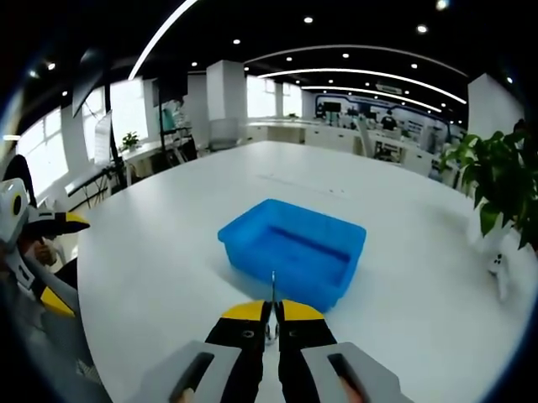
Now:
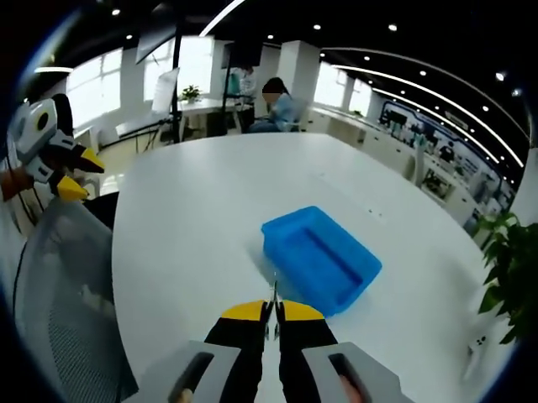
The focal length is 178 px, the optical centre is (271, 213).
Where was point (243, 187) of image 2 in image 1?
[194, 208]
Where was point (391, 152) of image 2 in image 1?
[334, 140]
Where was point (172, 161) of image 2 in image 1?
[124, 205]
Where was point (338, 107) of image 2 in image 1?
[273, 115]
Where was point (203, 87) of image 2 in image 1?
[140, 132]
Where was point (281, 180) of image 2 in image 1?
[231, 190]
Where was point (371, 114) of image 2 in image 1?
[305, 113]
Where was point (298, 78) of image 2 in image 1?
[227, 97]
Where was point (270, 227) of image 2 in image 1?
[227, 233]
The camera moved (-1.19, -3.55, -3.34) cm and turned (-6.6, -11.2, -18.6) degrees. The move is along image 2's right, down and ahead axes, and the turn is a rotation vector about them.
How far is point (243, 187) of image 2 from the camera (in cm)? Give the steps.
Same point in image 1: (194, 208)
Lens distortion: too large to triangulate
Depth ≈ 44.0 cm
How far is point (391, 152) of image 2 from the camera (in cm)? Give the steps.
Same point in image 1: (334, 140)
Lens distortion: too large to triangulate
Depth ≈ 196.1 cm
